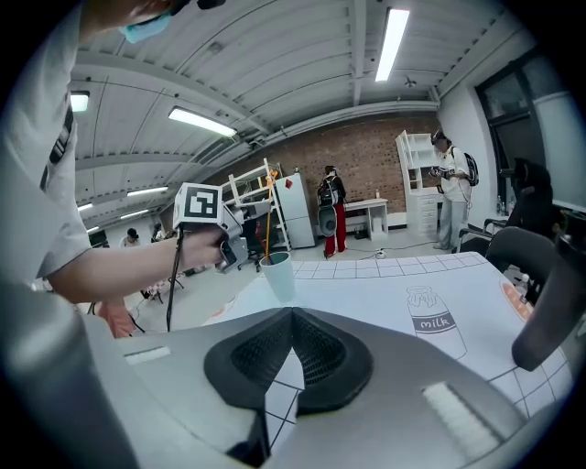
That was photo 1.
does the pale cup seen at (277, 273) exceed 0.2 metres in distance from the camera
Yes.
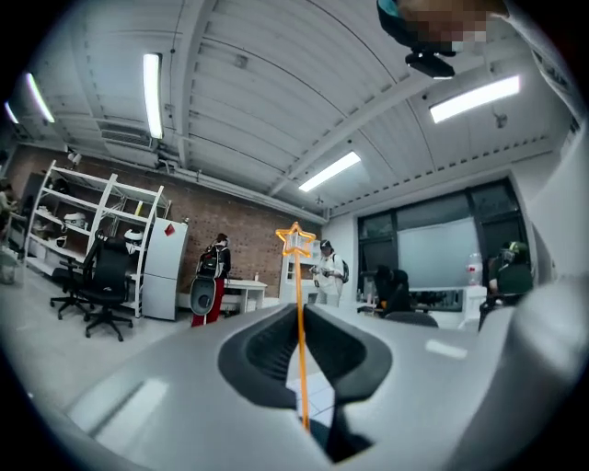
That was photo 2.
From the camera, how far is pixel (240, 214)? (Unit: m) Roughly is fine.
2.9 metres.
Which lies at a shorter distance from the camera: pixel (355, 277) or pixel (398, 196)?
Pixel (398, 196).
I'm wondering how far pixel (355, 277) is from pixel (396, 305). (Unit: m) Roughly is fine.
1.8 metres.
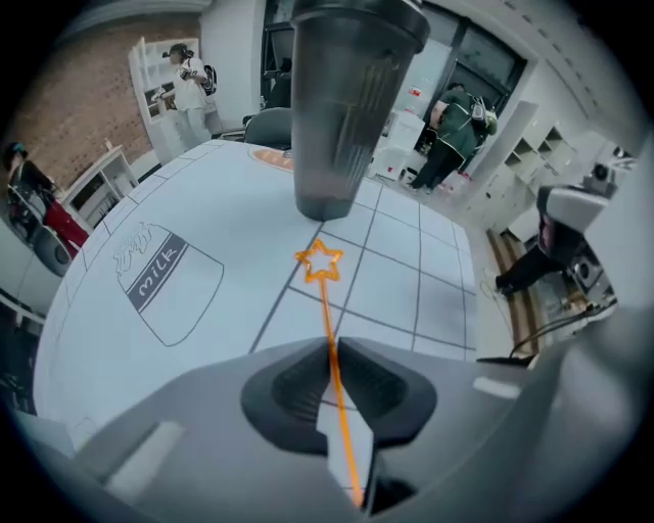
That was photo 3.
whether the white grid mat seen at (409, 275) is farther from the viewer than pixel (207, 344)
Yes.
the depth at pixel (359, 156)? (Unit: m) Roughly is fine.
0.1 metres.
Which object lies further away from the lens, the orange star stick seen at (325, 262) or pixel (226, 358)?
The orange star stick seen at (325, 262).
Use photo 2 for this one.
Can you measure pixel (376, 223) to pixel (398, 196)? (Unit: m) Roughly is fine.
0.9 metres.
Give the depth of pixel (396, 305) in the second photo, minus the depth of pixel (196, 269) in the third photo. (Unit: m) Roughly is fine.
1.3 metres.
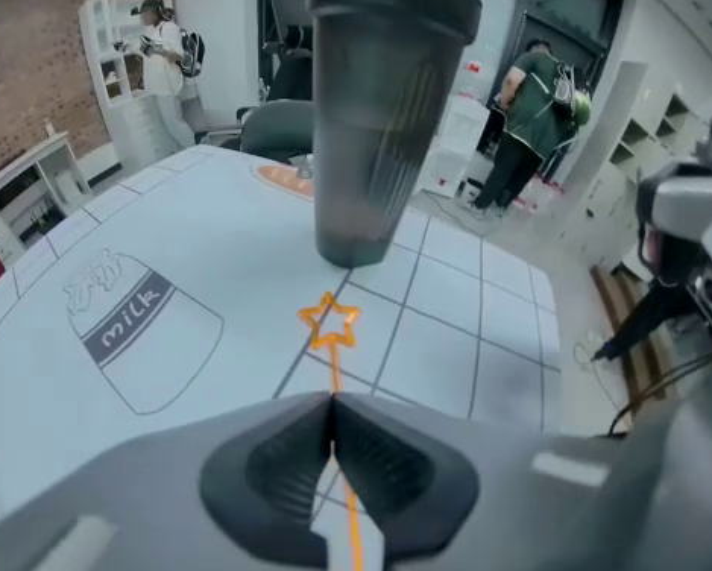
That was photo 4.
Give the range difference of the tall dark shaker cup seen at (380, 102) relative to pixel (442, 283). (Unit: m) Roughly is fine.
-0.1 metres.
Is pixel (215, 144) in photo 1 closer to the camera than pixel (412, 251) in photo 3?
No.
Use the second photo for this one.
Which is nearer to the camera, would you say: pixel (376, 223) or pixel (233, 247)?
Pixel (233, 247).
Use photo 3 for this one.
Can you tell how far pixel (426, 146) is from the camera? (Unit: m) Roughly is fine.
1.7 metres.
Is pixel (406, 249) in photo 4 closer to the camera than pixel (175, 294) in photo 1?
Yes.
